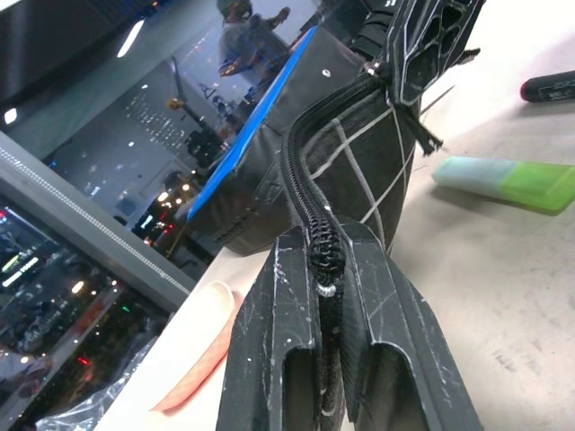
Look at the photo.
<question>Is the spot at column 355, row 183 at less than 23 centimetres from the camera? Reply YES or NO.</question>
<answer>YES</answer>
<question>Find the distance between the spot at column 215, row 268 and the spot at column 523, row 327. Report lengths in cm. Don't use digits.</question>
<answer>forty-nine centimetres</answer>
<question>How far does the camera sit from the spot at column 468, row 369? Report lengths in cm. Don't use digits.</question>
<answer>seventeen centimetres</answer>
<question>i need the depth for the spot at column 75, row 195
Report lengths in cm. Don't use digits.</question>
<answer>eighty centimetres</answer>
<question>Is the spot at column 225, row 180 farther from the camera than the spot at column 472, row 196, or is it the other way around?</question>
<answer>the spot at column 225, row 180</answer>
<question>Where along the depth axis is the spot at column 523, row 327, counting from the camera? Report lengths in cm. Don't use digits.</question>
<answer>sixteen centimetres</answer>
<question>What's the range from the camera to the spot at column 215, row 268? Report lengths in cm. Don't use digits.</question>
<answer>sixty centimetres</answer>
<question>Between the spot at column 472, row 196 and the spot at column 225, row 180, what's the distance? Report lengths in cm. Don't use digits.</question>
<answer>twenty-five centimetres</answer>
